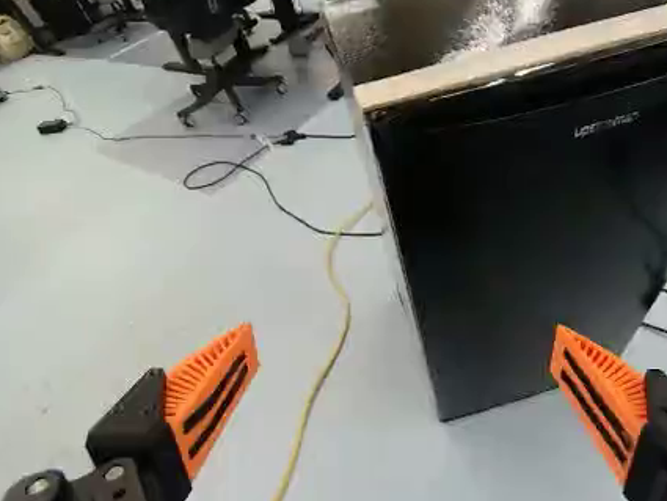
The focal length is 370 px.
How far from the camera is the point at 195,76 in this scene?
2.97 metres

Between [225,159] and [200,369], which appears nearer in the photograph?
[200,369]

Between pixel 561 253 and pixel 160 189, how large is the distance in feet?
6.16

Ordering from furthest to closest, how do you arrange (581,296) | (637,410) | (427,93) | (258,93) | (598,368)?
(258,93) > (581,296) > (427,93) > (598,368) > (637,410)

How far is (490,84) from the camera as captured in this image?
0.32 meters

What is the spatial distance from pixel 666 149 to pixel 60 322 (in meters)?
1.77

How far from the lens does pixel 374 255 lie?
1283 mm

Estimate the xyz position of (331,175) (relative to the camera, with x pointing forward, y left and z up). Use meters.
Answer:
(1.673, -0.003, 0.326)

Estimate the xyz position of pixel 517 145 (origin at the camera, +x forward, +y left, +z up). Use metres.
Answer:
(0.347, -0.182, 0.105)

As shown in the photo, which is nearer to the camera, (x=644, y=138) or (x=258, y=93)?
(x=644, y=138)

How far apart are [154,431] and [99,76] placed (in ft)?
13.49

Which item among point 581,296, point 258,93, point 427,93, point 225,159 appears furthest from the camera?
point 258,93

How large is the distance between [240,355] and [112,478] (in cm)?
6.7

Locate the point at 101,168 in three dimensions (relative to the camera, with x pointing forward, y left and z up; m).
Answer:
(2.268, 1.215, 0.433)

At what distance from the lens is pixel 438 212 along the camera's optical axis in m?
0.40

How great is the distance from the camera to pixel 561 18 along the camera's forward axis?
0.38 meters

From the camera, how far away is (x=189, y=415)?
0.14m

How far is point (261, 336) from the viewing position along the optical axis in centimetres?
118.9

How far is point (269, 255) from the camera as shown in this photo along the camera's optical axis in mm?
1428

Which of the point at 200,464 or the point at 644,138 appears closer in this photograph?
the point at 200,464

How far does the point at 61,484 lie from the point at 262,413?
974 mm

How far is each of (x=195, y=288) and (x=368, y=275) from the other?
616mm

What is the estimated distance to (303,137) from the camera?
1.97 metres
